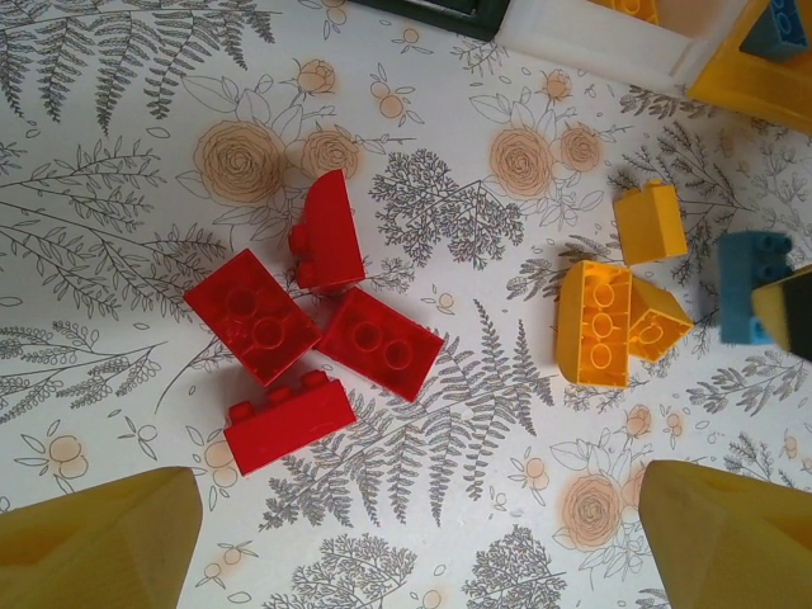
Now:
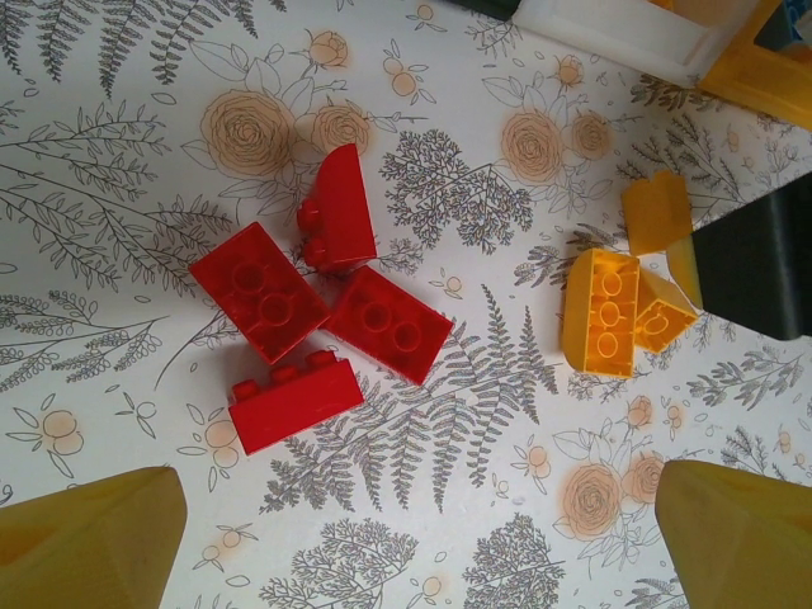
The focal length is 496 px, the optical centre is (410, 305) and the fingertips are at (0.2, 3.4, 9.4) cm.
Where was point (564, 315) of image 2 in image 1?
[557, 327]
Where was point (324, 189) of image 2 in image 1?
[312, 215]
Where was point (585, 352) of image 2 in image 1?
[578, 363]
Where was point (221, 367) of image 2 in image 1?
[219, 389]
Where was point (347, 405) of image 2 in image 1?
[340, 424]
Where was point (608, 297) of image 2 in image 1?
[600, 308]
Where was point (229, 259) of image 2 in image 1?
[222, 285]
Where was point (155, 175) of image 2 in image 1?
[151, 207]
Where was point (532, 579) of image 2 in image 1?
[532, 590]
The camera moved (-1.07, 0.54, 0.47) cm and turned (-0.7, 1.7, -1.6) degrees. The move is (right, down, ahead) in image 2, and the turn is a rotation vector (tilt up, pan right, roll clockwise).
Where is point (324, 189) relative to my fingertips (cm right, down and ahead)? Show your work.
In image 1: (312, 215)
Lens distortion: small
With the camera's turn undone = (312, 215) rotated by (0.7, -1.7, 1.6) degrees = (299, 205)
Parallax in x = 299 − 324 = -25 px
Pixels from centre = 299 − 410 = -111 px
Depth = (focal length × move right − pixels from centre × move ahead) ÷ parallax = (496 × (-1.07) − (-111) × 0.47) ÷ (-25) = (-530.72 − (-52.17)) ÷ (-25) = -478.55 ÷ (-25) = 19.1 cm
Right of the camera = (x − centre x) × depth ÷ focal length = (324 − 410) × 19.1 ÷ 496 = -3.3 cm
Down from the camera = (y − centre y) × depth ÷ focal length = (189 − 305) × 19.1 ÷ 496 = -4.5 cm
Offset = (right, down, depth) − fingertips = (-3.3, -4.5, 19.1) − (0.2, 3.4, 9.4) = (-3.5, -7.9, 9.7) cm
Between the fingers? no
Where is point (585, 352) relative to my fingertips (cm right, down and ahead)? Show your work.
In image 1: (578, 363)
Lens distortion: small
With the camera's turn undone = (578, 363) rotated by (0.7, -1.7, 1.6) degrees = (560, 361)
Parallax in x = 560 − 585 = -25 px
Pixels from centre = 560 − 410 = 150 px
Depth = (focal length × move right − pixels from centre × move ahead) ÷ parallax = (496 × (-1.07) − 150 × 0.47) ÷ (-25) = (-530.72 − 70.5) ÷ (-25) = -601.22 ÷ (-25) = 24.0 cm
Right of the camera = (x − centre x) × depth ÷ focal length = (585 − 410) × 24.0 ÷ 496 = 8.5 cm
Down from the camera = (y − centre y) × depth ÷ focal length = (352 − 305) × 24.0 ÷ 496 = 2.3 cm
Offset = (right, down, depth) − fingertips = (8.5, 2.3, 24.0) − (0.2, 3.4, 9.4) = (8.3, -1.1, 14.6) cm
Between the fingers? no
